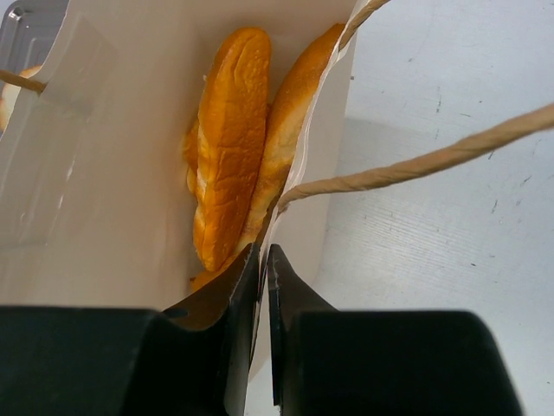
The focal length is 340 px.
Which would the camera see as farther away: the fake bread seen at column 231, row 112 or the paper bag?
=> fake bread
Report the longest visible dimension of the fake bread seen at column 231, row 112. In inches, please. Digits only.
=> 8
